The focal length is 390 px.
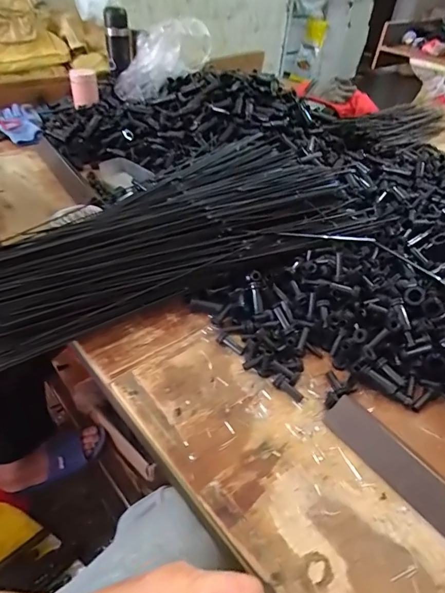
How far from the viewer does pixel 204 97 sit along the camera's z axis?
0.864m

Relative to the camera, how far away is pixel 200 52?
3.192ft

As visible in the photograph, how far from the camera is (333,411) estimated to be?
44.2 centimetres

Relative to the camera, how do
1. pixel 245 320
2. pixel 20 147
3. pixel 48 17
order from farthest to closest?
pixel 48 17 > pixel 20 147 > pixel 245 320

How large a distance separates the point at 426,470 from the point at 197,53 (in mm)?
1002

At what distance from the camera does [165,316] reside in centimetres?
54.7

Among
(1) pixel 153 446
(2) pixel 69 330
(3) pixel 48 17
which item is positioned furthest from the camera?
(3) pixel 48 17

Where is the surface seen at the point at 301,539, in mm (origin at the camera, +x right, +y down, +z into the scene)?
(71, 219, 354)

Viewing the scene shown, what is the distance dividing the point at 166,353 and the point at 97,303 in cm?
10.7

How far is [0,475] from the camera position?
0.862 meters

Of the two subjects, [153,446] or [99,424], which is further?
[99,424]

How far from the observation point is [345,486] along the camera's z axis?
0.391 m

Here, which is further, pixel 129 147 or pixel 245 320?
pixel 129 147

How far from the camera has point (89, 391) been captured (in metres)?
1.029

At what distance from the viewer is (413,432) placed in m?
0.441

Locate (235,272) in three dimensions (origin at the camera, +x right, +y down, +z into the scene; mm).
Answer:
(18, -35, 560)

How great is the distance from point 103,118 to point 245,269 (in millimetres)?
574

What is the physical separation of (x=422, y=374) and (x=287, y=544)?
0.260 meters

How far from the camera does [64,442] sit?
0.955 metres

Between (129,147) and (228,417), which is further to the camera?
(129,147)

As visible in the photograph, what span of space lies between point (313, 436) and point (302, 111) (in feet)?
2.404

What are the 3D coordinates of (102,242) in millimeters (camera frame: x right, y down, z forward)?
(-157, -70, 513)

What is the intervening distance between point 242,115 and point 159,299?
50.2 cm
